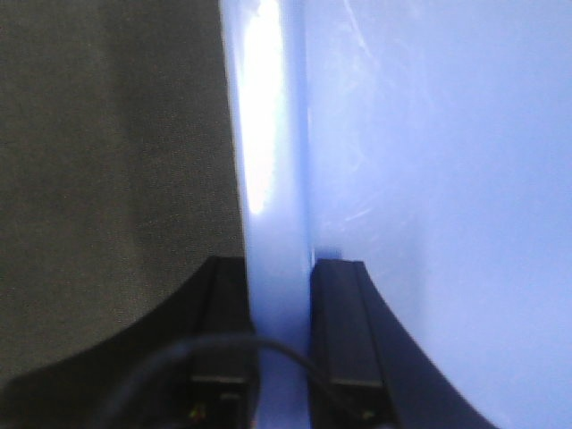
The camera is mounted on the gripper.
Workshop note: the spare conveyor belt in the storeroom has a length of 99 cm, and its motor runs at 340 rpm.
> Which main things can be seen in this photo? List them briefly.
Black gripper, cable, pale blue surface with a shiny rim, dark grey surface
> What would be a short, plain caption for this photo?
Gripper at a bin's edge
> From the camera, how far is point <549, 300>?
Estimated at 15.4 centimetres.
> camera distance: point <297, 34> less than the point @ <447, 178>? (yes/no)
yes
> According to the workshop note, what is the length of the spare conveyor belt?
99 cm
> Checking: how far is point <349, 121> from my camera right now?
It's 14.1 centimetres away.
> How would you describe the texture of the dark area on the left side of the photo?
Fine-grained and speckled
